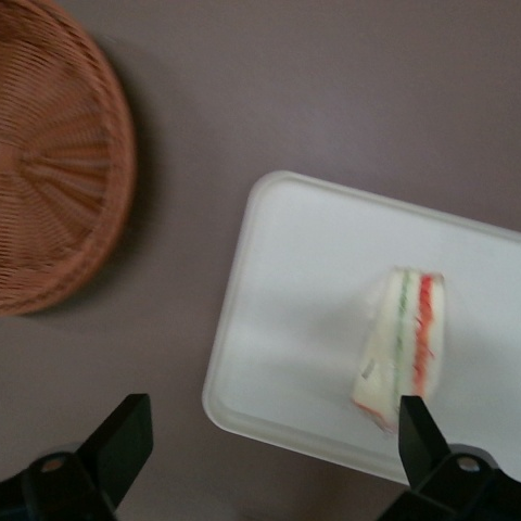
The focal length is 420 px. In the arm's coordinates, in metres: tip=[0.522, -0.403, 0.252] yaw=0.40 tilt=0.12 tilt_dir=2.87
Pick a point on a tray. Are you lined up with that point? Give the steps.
Tray: at (307, 272)
Going straight down, the gripper lands at: (320, 296)
Offset right in the picture: about -0.012 m
Offset up in the picture: about 0.023 m
Picture right, in the arm's axes = (cos(yaw), sin(yaw)) = (cos(0.40), sin(0.40)) = (0.921, 0.389)
Picture up, in the arm's axes = (-sin(yaw), cos(yaw)) = (-0.389, 0.921)
Move = offset right * picture right + offset up * picture up = -0.012 * (0.921, 0.389) + 0.023 * (-0.389, 0.921) = (-0.020, 0.017) m
Goal = tip + move = (0.522, -0.403) + (-0.020, 0.017) = (0.502, -0.386) m
Distance to move = sqrt((-0.020)^2 + 0.017^2) = 0.026 m
Lined up (within 0.02 m)? 0.026 >= 0.02, so no
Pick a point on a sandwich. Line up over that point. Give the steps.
Sandwich: at (406, 338)
Going straight down, the gripper lands at: (320, 296)
Offset right in the picture: about 0.082 m
Offset up in the picture: about -0.041 m
Picture right, in the arm's axes = (cos(yaw), sin(yaw)) = (cos(0.40), sin(0.40)) = (0.921, 0.389)
Picture up, in the arm's axes = (-sin(yaw), cos(yaw)) = (-0.389, 0.921)
Move = offset right * picture right + offset up * picture up = 0.082 * (0.921, 0.389) + (-0.041) * (-0.389, 0.921) = (0.091, -0.006) m
Goal = tip + move = (0.522, -0.403) + (0.091, -0.006) = (0.613, -0.409) m
Distance to move = sqrt(0.091^2 + (-0.006)^2) = 0.091 m
Lined up already (within 0.02 m)? 0.091 >= 0.02, so no
